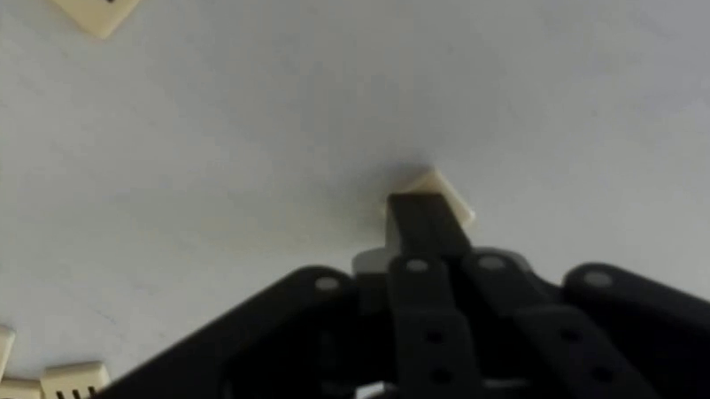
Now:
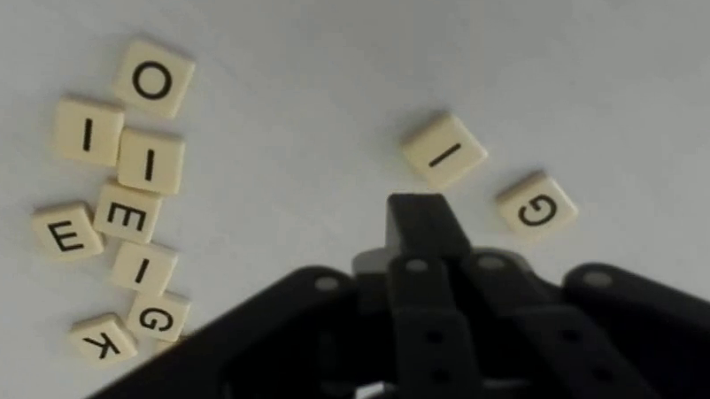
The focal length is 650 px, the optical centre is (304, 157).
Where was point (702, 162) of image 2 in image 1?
[598, 147]
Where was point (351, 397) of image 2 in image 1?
on the gripper
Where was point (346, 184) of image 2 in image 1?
[195, 178]
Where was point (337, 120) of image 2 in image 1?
[177, 97]
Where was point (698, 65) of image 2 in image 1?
[584, 30]
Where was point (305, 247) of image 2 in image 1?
[152, 259]
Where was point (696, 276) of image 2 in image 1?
hidden
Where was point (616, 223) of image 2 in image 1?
[510, 221]
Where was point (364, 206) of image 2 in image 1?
[218, 206]
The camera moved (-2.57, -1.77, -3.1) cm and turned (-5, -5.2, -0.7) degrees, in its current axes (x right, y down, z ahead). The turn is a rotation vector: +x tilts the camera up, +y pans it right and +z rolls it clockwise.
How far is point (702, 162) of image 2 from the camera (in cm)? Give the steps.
Match in image 1: (598, 147)
Lens distortion: small
Without the rotation = (598, 147) rotated by (5, 5.2, 0.7) degrees = (675, 92)
Shift in y = 92 - 162 = -70 px
Pixels from centre = 92 - 157 = -65 px
Depth = (focal length × move down - pixels from centre × move ahead) / shift = (650 × (-1.77) - (-65) × (-3.1)) / (-70) = (-1150.5 - 201.5) / (-70) = -1352 / (-70) = 19.3 cm
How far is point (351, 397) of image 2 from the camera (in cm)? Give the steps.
Match in image 1: it moves with the camera, so can't triangulate
Depth by eye ≈ 12.5 cm
